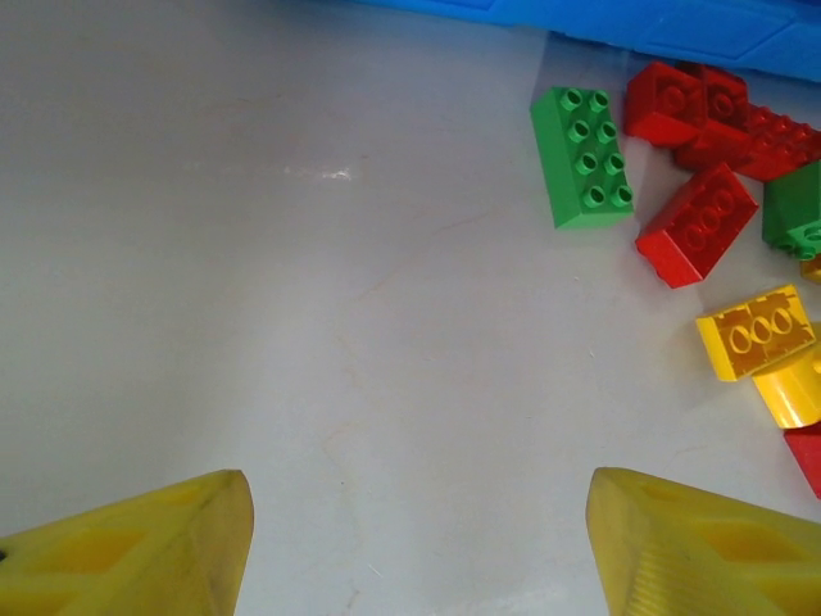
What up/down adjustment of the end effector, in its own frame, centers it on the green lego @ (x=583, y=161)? 34 millimetres up.
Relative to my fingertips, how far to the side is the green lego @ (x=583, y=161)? 74 millimetres to the right.
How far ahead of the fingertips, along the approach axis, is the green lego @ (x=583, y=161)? 161 millimetres.
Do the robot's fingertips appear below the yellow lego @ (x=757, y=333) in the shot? Yep.
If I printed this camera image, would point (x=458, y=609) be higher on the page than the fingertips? Nope.
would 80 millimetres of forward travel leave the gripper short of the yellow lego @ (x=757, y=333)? Yep.
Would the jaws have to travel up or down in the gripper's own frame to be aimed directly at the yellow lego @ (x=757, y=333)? Down.
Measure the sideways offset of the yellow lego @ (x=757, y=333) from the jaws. 167 millimetres to the right.
